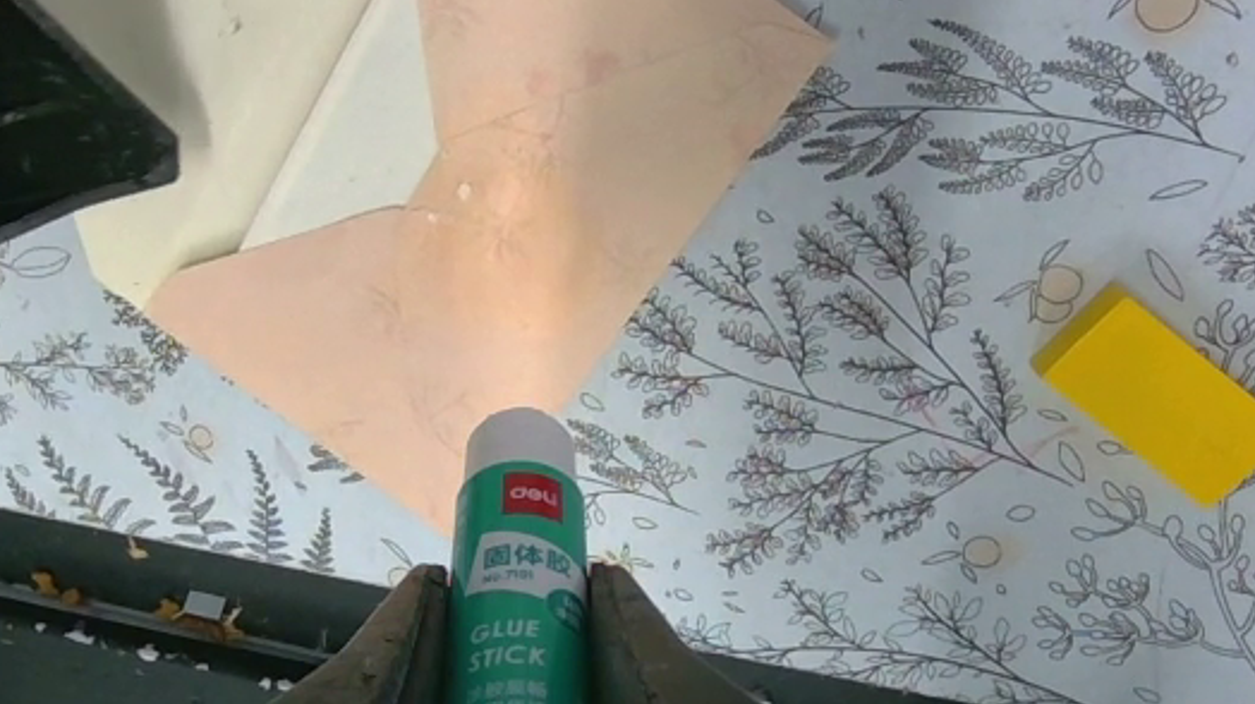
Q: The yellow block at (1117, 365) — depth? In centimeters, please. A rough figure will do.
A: Maybe 23 centimeters.
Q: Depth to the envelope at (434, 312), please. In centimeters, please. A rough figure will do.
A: The depth is 27 centimeters.
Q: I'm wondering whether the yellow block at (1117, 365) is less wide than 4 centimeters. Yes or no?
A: Yes.
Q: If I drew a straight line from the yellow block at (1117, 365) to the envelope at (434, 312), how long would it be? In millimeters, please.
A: Approximately 163 millimeters.
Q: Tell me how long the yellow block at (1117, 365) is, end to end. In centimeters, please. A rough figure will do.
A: My estimate is 5 centimeters.
